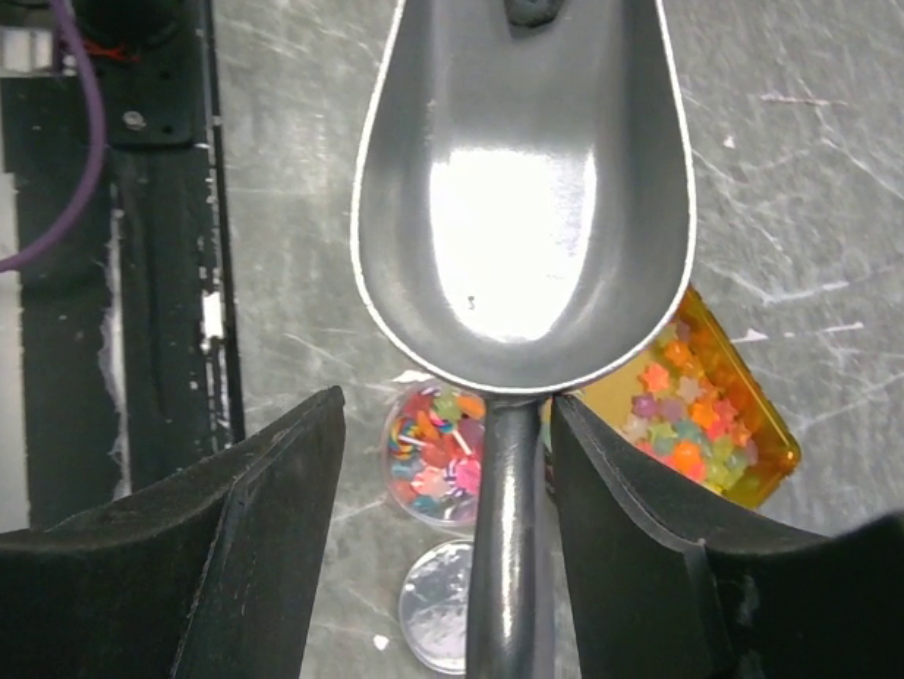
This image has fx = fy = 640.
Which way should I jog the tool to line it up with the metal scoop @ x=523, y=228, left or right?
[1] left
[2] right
[2] right
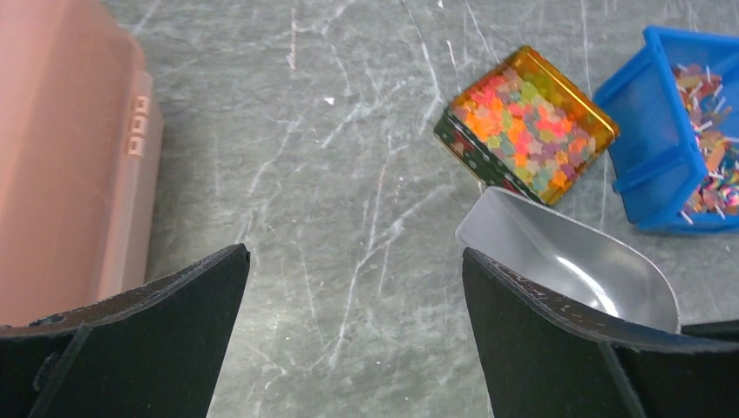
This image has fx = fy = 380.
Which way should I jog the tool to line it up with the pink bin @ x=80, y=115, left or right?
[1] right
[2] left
[2] left
